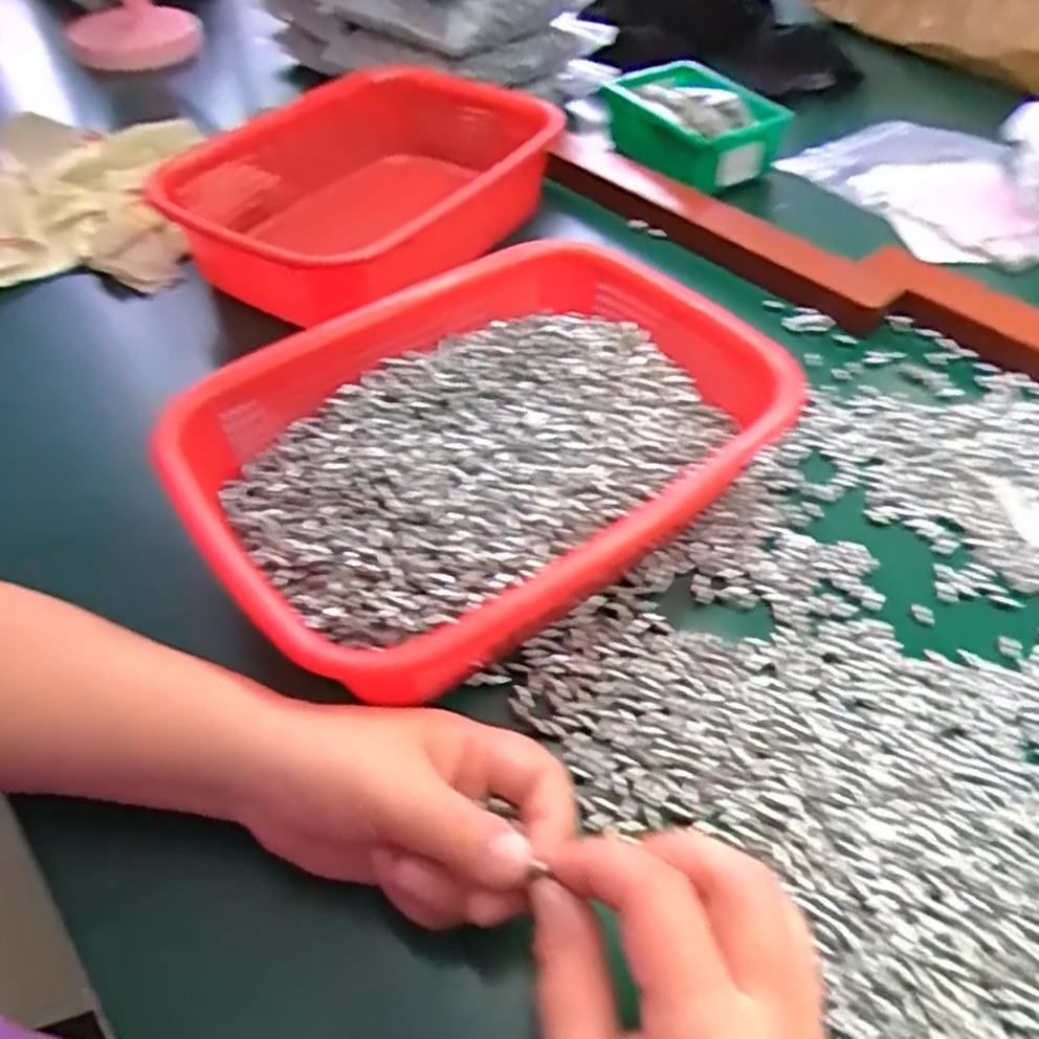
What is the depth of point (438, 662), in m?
0.35
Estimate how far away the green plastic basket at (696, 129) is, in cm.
66.7
